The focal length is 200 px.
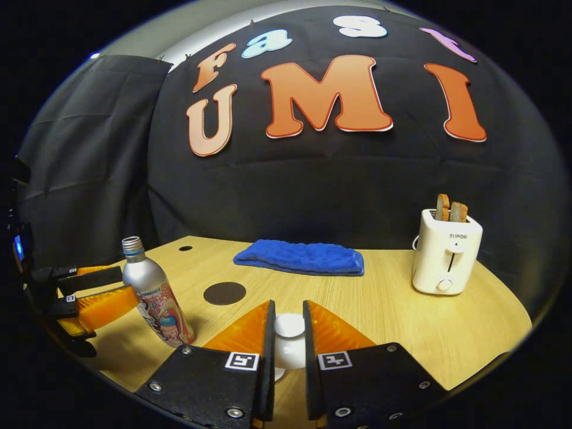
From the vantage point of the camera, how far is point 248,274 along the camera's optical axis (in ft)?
1.513

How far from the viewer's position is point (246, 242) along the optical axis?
2.358 feet

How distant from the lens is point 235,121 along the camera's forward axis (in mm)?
623

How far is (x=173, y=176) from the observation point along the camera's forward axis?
838 mm

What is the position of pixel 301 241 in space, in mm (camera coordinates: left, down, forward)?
(-51, 101, 630)

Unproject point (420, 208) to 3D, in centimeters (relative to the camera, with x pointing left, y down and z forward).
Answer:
(-37.3, -2.1, 43.3)

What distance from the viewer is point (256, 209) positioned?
665 mm

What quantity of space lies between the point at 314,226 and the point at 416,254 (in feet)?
1.063

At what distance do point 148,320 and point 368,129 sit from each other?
2.077ft

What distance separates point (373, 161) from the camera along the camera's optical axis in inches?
17.94

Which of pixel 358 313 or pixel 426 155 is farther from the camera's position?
pixel 426 155

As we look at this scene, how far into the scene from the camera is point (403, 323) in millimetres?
217

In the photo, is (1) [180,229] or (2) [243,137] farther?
(1) [180,229]

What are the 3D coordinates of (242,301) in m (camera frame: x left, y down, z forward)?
(0.088, 0.198, 0.340)

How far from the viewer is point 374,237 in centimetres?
52.7

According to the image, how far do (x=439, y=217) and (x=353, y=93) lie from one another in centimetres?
42.8

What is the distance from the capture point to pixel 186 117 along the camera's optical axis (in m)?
0.755

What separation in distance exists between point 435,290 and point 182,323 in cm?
43.7

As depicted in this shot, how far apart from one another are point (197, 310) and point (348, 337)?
1.090ft

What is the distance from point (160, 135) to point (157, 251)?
30.60 inches

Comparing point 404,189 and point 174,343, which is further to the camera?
point 404,189

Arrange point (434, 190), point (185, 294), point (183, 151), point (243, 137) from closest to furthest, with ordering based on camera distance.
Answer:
point (185, 294) < point (434, 190) < point (243, 137) < point (183, 151)

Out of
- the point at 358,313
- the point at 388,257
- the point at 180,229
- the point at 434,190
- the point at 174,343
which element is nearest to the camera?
the point at 174,343
